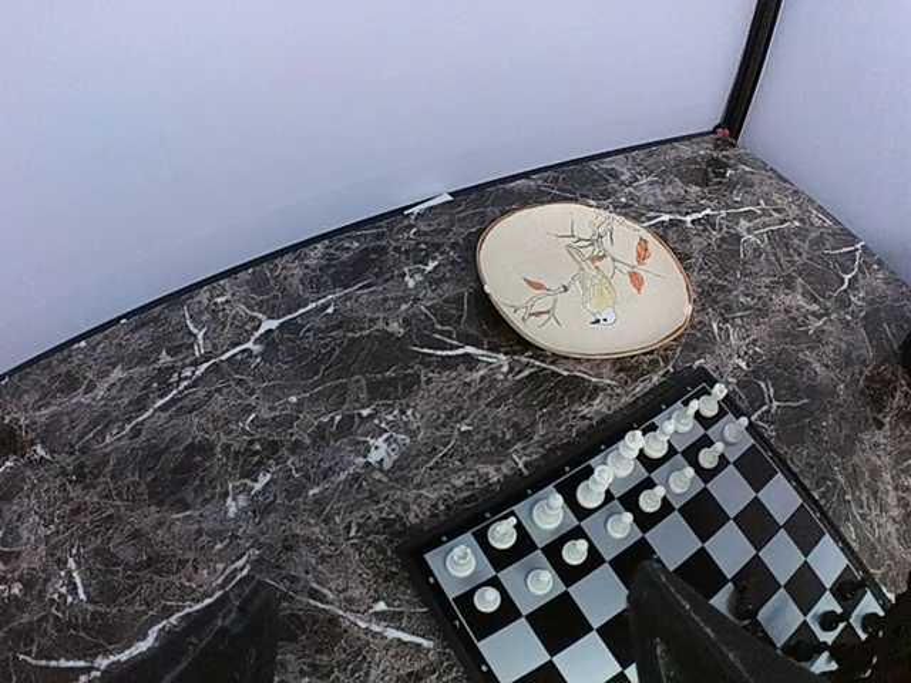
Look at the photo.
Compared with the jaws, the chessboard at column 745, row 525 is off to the right.
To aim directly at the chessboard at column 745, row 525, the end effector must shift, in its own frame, down.
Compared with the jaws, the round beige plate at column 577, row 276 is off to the right.
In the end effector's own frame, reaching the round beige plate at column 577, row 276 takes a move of 11.9 cm right, 3.4 cm down and 36.3 cm forward.
